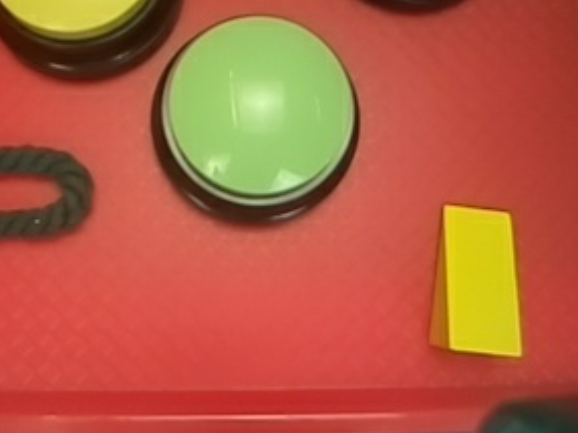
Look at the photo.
**Question:** How far is the pale green button @ 258,109 away from the red tray @ 222,357?
**Answer:** Straight line: 0.104 m.

**Question:** distance from camera to the surface at 464,186?
**Answer:** 0.303 m.

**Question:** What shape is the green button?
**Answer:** Round and domed.

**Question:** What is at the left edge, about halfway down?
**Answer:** It is a loop of dark, twisted rope.

**Question:** Please tell me the depth of the surface at 458,139 as seen from the camera.
**Answer:** 0.305 m or so.

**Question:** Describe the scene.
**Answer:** A red textured surface holds a large pale green domed button with a black base, and a yellow button is partly visible at the top left. A loop of dark rope lies at the left edge, and a yellow block sits on the right. Other dark objects are cut off at the top edge and the bottom right corner.

